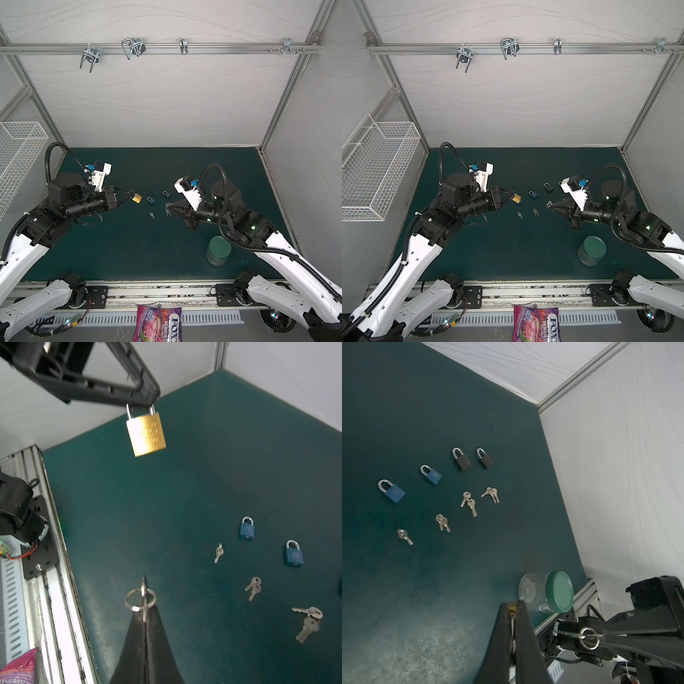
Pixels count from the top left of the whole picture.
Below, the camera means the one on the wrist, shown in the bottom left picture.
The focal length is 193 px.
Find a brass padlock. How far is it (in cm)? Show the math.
Pixel: (145, 435)
Edges: (128, 431), (161, 423)
Apparent size = √((161 - 128)² + (431 - 423)²) = 34 px
Actual size ≈ 2.5 cm
Depth = focal length × actual size / apparent size = 193 × 2.5 / 34 = 14.2 cm
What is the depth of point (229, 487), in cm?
44.4
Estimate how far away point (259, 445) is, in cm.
50.1
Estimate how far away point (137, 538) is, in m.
0.41
